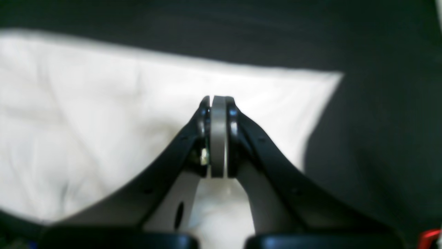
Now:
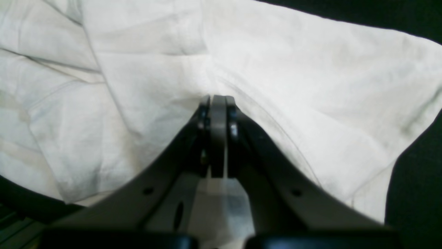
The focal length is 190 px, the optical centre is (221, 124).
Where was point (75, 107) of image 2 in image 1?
[48, 143]
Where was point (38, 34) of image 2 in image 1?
[16, 90]
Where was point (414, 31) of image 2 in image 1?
[296, 66]
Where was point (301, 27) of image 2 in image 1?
[217, 70]
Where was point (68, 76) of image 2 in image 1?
[41, 120]
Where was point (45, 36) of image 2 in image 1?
[22, 91]
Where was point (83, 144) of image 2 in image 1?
[54, 173]
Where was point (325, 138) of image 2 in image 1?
hidden
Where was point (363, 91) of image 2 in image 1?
[267, 110]
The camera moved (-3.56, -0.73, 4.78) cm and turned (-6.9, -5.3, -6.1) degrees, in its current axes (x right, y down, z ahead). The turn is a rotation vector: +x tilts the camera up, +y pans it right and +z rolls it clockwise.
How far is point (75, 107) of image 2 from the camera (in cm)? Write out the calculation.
Same point in image 1: (48, 143)
Lens distortion: small
Without the rotation = (48, 143) rotated by (6.9, 5.3, 6.1) degrees = (78, 103)
Parallax in y = 103 - 107 = -4 px, too small to triangulate
Depth: about 13.3 cm
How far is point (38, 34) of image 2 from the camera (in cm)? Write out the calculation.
Same point in image 1: (16, 90)
Lens distortion: too large to triangulate
Depth: about 13.4 cm
